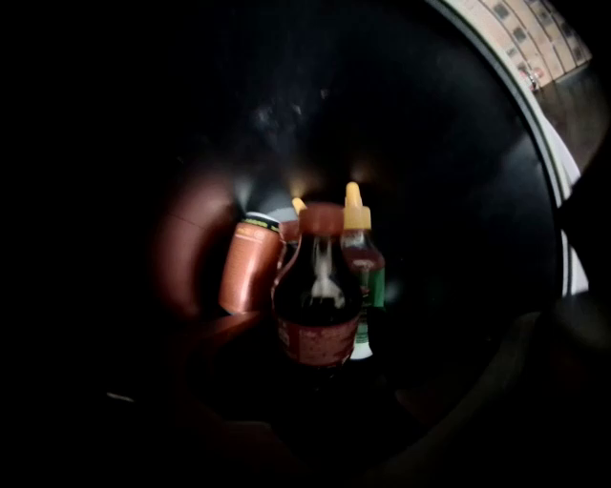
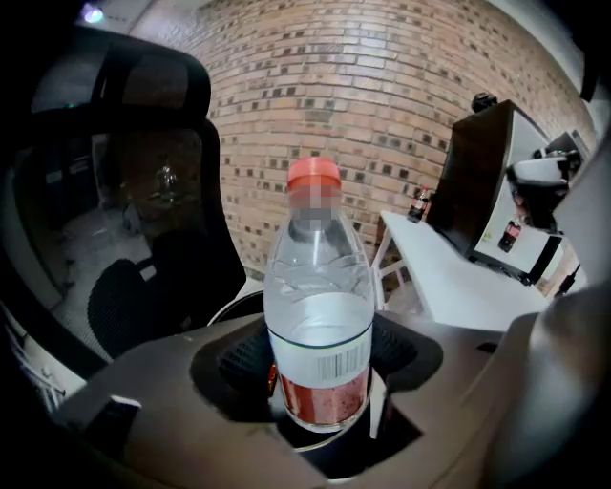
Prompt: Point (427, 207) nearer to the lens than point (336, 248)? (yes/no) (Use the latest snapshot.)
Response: No.

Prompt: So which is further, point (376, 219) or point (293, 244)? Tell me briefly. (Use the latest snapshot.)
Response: Point (376, 219).

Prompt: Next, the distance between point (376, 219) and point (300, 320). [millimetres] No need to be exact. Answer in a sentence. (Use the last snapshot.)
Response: My estimate is 668 mm.

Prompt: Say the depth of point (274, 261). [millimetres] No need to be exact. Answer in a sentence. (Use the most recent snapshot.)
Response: Its depth is about 74 mm.

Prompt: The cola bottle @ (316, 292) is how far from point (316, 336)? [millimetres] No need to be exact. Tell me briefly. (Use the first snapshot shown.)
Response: Estimated: 25 mm.

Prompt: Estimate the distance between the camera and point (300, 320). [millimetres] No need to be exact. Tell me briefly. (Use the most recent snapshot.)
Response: 61 mm.

